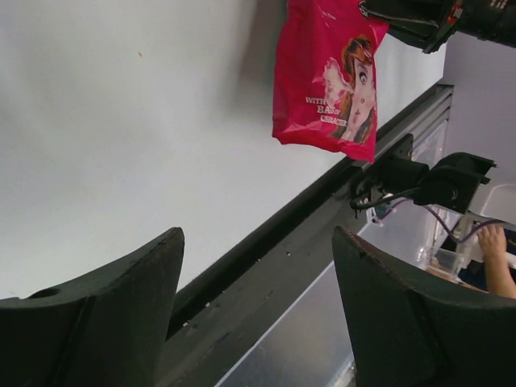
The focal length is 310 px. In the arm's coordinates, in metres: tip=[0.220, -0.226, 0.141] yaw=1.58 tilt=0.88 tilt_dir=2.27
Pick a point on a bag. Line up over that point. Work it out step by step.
Bag: pixel (325, 72)
Going straight down, the gripper lands at: (138, 168)
Error right in the picture ≈ 0.137 m
Error up in the picture ≈ 0.068 m
Picture right, in the arm's axes = (cos(yaw), sin(yaw)) = (cos(1.58), sin(1.58)) = (-0.009, 1.000)
Picture up, in the arm's axes = (-sin(yaw), cos(yaw)) = (-1.000, -0.009)
Move = error right · picture right + error up · picture up = 0.137 · (-0.009, 1.000) + 0.068 · (-1.000, -0.009) = (-0.069, 0.136) m
New position = tip + move = (0.220, -0.226) + (-0.069, 0.136) = (0.151, -0.090) m
Distance to move = √((-0.069)² + 0.136²) = 0.153 m
Already lined up (within 0.02 m)? 0.153 ≥ 0.02, so no
